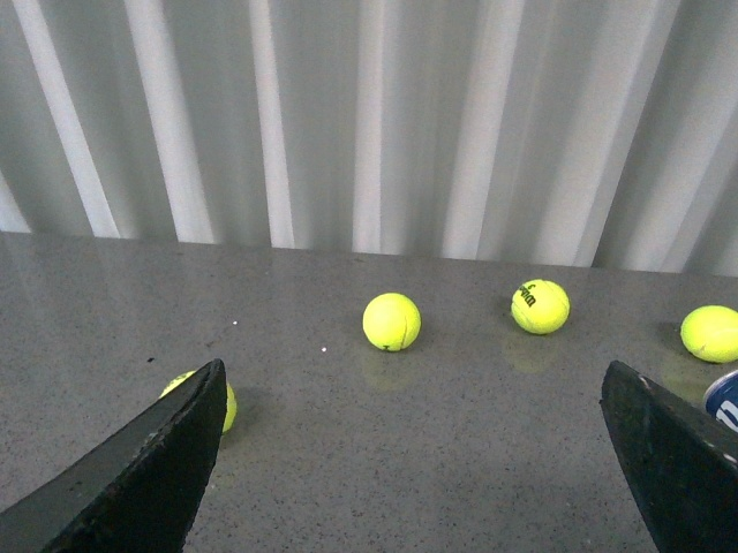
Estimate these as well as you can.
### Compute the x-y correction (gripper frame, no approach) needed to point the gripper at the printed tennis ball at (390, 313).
Right by 1.6 centimetres, down by 21.8 centimetres.

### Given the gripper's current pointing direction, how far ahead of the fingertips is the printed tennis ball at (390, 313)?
35.2 centimetres.

